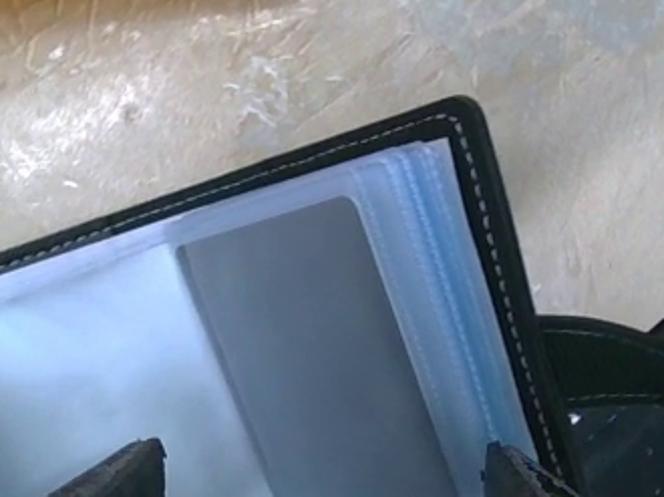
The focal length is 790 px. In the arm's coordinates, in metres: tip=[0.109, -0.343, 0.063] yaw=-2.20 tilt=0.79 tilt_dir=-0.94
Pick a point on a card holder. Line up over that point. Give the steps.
Card holder: at (308, 318)
Going straight down, the gripper lands at: (290, 430)
Offset right in the image ≈ 0.001 m
Offset up in the image ≈ 0.026 m
Image right, in the arm's axes = (cos(yaw), sin(yaw)) = (cos(-2.20), sin(-2.20)) = (-0.589, -0.808)
Image up, in the arm's axes = (-sin(yaw), cos(yaw)) = (0.808, -0.589)
Move = offset right · image right + offset up · image up = 0.001 · (-0.589, -0.808) + 0.026 · (0.808, -0.589) = (0.020, -0.016) m
Target = tip + move = (0.109, -0.343) + (0.020, -0.016) = (0.129, -0.359) m
Distance to move = √(0.020² + (-0.016)²) = 0.026 m
Lined up before the move (within 0.02 m)? 0.026 ≥ 0.02, so no
